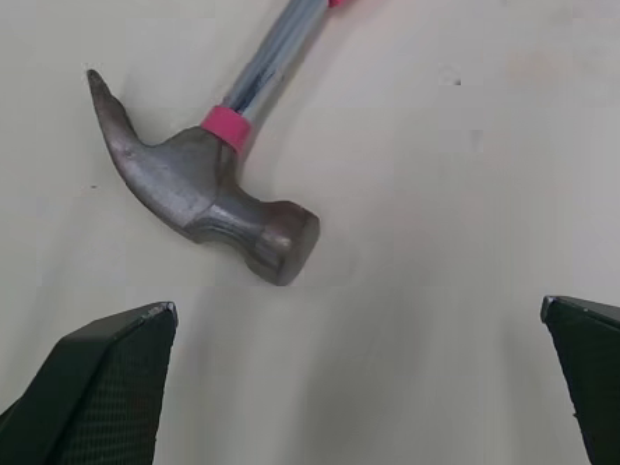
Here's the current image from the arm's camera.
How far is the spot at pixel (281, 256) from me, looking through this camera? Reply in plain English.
Looks like 128 mm.
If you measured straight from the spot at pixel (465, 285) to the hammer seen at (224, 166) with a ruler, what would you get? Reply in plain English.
About 66 mm.
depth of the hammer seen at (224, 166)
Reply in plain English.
I'd estimate 137 mm.
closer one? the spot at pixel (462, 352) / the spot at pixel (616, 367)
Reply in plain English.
The spot at pixel (616, 367), by the look of it.
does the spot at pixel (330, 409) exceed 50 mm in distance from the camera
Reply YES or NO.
YES
